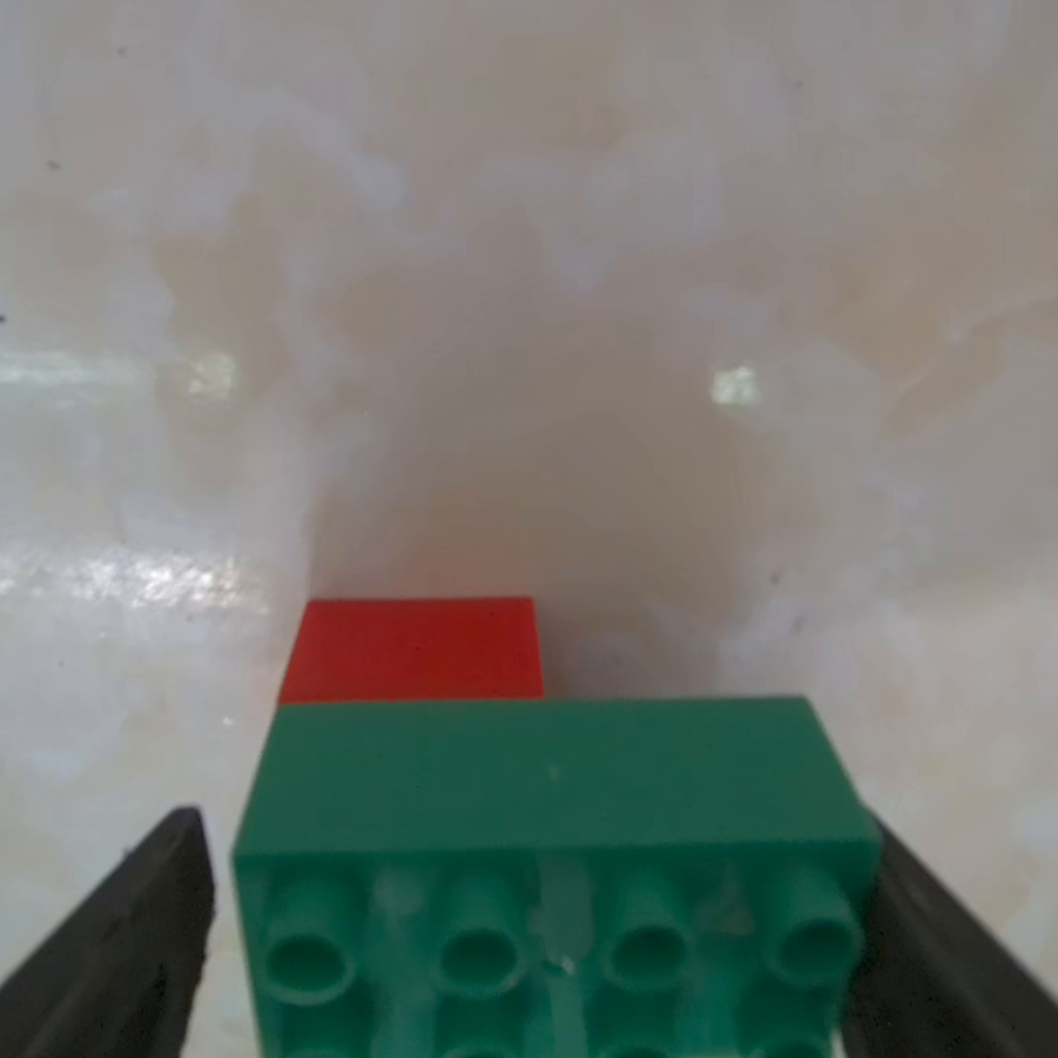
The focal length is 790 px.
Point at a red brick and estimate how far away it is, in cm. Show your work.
Location: (413, 647)
Edge pixels: (292, 652), (539, 645)
Size in pixels = √((539 - 292)² + (652 - 645)²) = 247 px
Actual size ≈ 3.2 cm
Distance from the camera = focal length · actual size / size in pixels = 790 · 3.2 / 247 = 10.2 cm
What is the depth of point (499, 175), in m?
0.093
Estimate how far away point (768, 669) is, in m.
0.119
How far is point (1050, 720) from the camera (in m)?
0.125
